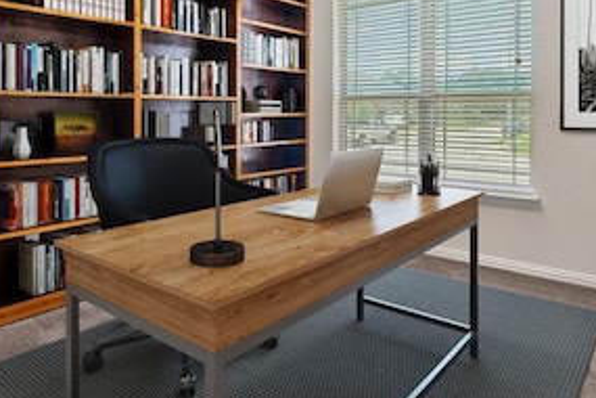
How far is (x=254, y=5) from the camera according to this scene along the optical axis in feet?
13.8

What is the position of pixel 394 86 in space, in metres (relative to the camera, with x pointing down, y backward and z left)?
(-0.92, -4.00, -0.77)

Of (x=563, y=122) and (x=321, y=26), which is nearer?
(x=563, y=122)

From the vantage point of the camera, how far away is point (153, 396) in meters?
2.14

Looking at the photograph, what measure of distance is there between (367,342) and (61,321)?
158cm

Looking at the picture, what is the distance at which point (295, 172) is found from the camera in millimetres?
4576

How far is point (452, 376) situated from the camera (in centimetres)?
226

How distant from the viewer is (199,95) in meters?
3.72

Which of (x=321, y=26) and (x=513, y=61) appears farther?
(x=321, y=26)

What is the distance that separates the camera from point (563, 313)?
9.36 feet

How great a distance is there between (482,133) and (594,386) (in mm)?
1884

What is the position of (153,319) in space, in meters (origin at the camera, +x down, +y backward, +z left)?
(0.26, -1.25, 0.32)

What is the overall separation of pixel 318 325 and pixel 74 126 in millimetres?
1863

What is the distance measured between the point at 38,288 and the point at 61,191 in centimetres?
52

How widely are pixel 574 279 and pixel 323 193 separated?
236 cm

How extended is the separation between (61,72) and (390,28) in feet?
7.89

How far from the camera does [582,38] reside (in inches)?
119

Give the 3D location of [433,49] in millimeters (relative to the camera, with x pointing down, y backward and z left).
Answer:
(-1147, -3730, -1030)

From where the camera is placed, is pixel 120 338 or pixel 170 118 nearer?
pixel 120 338

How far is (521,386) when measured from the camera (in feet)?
7.11

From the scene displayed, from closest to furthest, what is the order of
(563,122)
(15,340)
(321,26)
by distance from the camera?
(15,340)
(563,122)
(321,26)

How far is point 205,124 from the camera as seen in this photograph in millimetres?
1329

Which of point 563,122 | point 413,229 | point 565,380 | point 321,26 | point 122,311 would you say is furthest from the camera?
point 321,26
